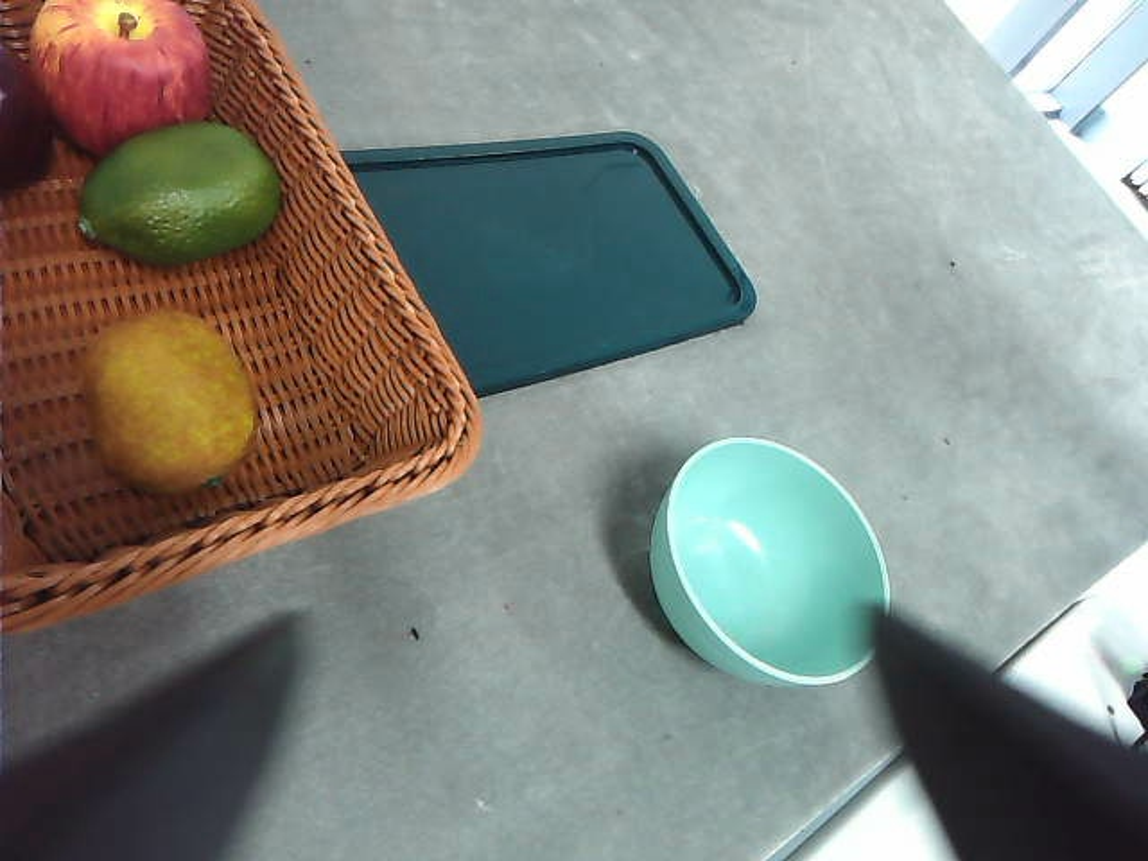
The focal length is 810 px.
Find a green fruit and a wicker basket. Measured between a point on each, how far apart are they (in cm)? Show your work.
Green fruit: at (185, 192), depth ~ 33.6 cm
Wicker basket: at (368, 408), depth ~ 35.9 cm
Gap across the image ~ 11.1 cm
Depth gap = 35.9 - 33.6 = 2.3 cm
Distance = sqrt(gap across the image**2 + depth gap**2) = sqrt(11.1**2 + 2.3**2) = 11.3 cm
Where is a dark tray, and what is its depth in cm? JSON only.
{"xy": [560, 255], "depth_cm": 48.7}
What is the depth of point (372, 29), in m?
0.524
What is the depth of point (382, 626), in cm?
33.8
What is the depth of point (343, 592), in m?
0.338
